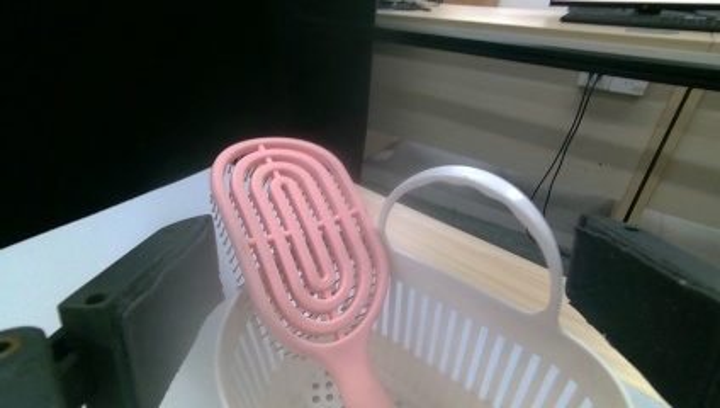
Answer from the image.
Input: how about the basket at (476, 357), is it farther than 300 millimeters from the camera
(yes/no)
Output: no
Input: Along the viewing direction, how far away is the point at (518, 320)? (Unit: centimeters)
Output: 16 centimeters
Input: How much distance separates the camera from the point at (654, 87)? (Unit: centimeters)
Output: 101 centimeters
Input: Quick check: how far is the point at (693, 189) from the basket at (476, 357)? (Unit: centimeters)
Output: 127 centimeters
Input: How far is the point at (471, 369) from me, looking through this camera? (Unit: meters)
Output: 0.19 meters
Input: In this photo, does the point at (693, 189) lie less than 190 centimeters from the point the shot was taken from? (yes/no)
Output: yes
